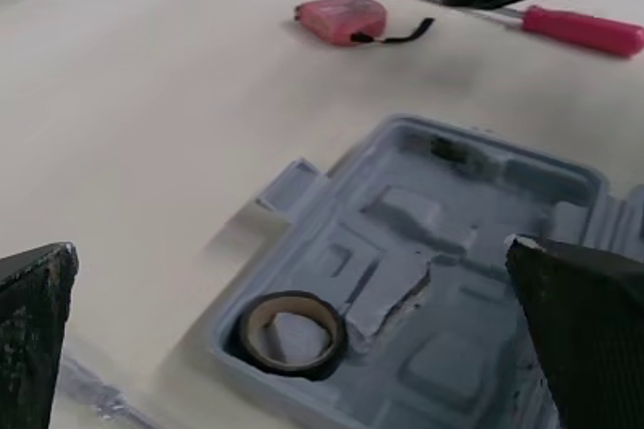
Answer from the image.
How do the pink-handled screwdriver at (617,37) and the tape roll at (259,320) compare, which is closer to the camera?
tape roll
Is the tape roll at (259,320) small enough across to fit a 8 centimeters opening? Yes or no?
yes
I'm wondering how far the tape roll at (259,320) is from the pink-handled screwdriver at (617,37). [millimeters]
360
